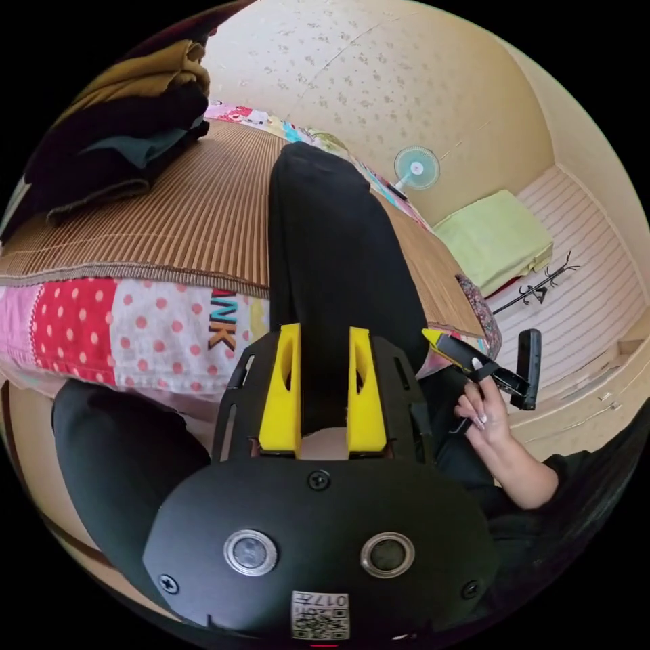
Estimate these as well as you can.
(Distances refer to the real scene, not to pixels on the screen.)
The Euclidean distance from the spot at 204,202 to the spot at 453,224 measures 246 cm.
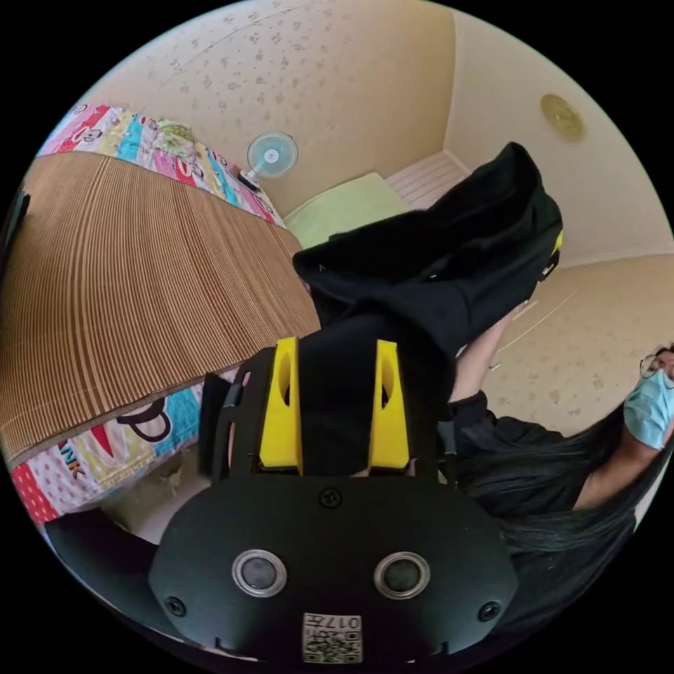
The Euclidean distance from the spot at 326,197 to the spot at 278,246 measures 150 cm.
